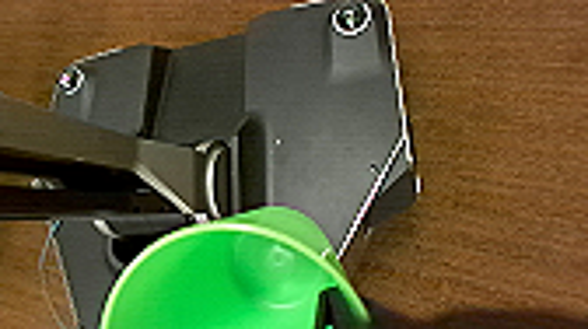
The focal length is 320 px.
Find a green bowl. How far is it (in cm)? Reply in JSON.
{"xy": [236, 281], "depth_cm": 17.5}
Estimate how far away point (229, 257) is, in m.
0.174
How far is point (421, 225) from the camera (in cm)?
65.7
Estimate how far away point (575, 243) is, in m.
0.590
